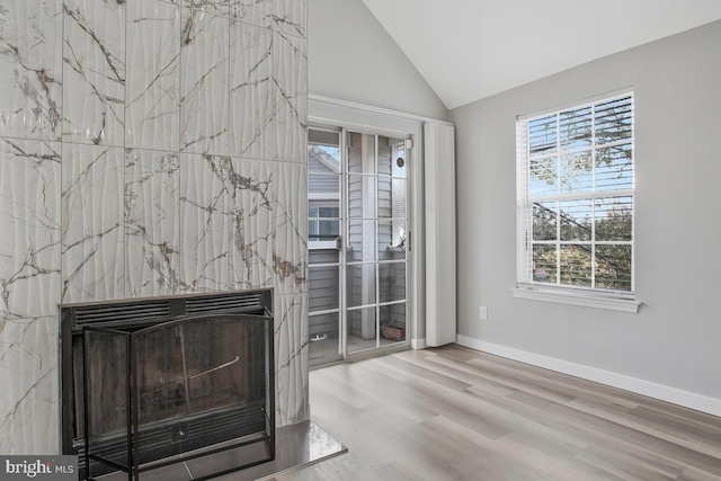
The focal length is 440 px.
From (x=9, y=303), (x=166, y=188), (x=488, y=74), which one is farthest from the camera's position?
(x=488, y=74)

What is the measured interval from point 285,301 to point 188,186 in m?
0.85

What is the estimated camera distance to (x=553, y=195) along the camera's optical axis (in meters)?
3.67

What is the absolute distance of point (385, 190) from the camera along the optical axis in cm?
416

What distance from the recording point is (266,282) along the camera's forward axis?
2525 mm

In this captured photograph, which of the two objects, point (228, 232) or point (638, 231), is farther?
point (638, 231)

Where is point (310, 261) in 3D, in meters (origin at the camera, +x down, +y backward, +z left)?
(0.18, -3.70, 0.43)

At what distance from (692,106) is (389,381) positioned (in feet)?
9.15

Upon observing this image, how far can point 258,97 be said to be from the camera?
8.22ft

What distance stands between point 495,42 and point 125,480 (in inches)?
153

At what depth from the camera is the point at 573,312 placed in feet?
11.4

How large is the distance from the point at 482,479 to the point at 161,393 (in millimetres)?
1561

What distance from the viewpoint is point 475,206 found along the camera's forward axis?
4.25m

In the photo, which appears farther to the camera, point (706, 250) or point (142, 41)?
point (706, 250)

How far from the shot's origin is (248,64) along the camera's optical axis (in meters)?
2.47

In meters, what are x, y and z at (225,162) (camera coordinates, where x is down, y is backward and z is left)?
(-0.43, -2.39, 0.74)

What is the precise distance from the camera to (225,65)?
94.2 inches

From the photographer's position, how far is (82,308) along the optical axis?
2.00m

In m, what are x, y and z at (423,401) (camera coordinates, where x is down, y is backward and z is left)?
(1.08, -2.93, -0.42)

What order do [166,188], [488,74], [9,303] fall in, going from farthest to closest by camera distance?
[488,74] → [166,188] → [9,303]

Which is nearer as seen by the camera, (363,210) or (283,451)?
(283,451)

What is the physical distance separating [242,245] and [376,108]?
6.81 feet

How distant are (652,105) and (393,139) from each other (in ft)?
6.87
